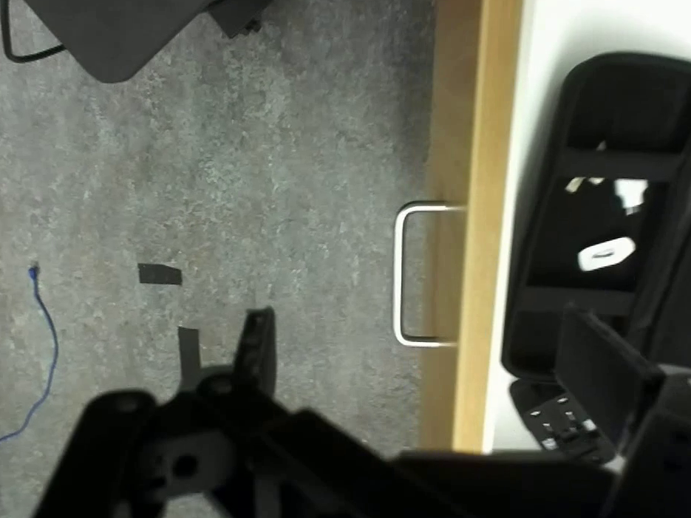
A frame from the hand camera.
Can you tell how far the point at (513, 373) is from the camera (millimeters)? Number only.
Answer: 436
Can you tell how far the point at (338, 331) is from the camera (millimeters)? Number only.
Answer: 1249
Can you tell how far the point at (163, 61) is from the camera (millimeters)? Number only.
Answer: 1049
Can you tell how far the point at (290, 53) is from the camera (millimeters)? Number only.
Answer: 1042
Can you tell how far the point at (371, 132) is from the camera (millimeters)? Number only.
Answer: 1089
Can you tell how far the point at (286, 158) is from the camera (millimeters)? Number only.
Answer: 1110
